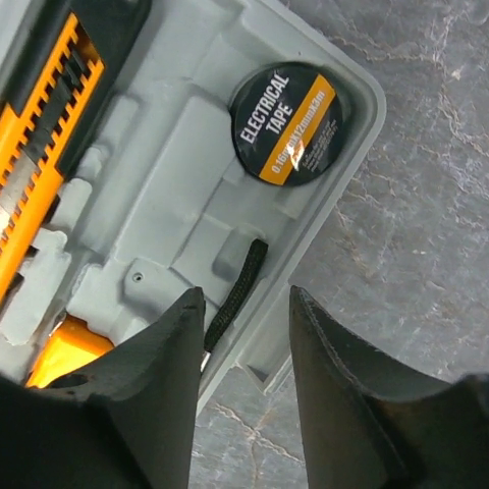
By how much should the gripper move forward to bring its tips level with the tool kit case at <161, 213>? Approximately 29 millimetres
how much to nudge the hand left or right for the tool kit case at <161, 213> 31 millimetres to the left
